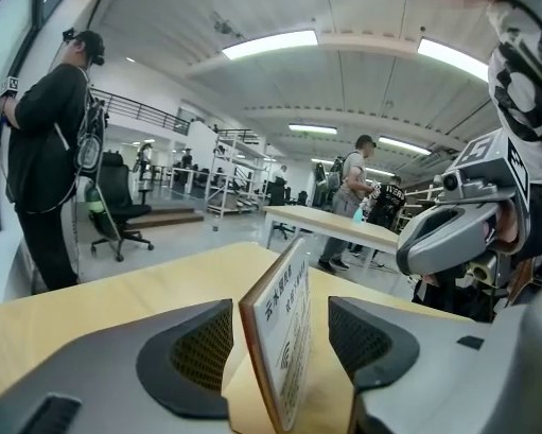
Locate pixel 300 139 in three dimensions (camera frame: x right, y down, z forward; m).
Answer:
(0.951, -2.559, 4.973)

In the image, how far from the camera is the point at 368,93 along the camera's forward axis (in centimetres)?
208.9

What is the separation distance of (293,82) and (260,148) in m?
2.665

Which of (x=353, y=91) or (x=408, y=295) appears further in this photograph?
(x=353, y=91)

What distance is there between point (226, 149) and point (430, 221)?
13.938 feet

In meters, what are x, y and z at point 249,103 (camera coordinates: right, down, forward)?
(-0.536, -2.739, 3.456)

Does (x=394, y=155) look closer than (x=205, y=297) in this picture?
No

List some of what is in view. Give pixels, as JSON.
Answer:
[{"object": "card stand", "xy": [284, 341]}]

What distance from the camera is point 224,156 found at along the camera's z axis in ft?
11.964

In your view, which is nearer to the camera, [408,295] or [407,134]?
[408,295]

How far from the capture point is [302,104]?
3085mm

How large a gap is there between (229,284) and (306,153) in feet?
18.005

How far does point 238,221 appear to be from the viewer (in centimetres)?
361.6

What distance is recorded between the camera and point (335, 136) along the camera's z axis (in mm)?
4233

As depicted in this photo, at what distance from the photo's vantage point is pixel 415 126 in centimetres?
235.6

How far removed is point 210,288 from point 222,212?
3.592 m

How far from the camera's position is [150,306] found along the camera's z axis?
0.140 meters

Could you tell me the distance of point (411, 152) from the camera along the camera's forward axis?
340.2 centimetres
